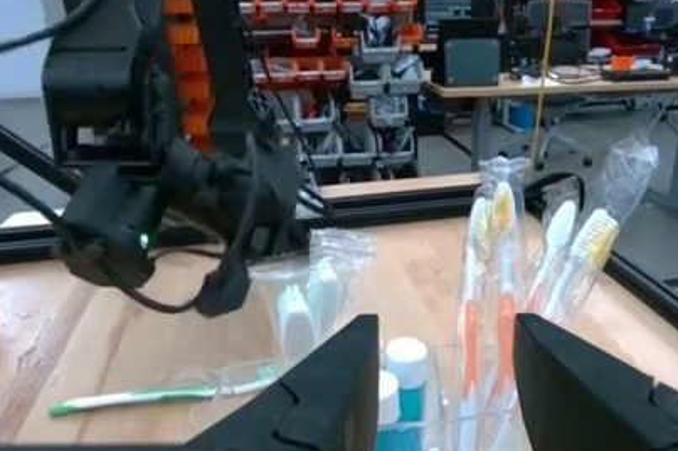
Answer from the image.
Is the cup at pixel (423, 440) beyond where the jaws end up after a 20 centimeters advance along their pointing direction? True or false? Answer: False.
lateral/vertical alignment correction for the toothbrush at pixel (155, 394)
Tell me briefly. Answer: Approximately 19.2 centimeters left and 19.7 centimeters down.
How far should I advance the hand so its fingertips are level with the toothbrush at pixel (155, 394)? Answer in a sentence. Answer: It's 24.7 centimeters.
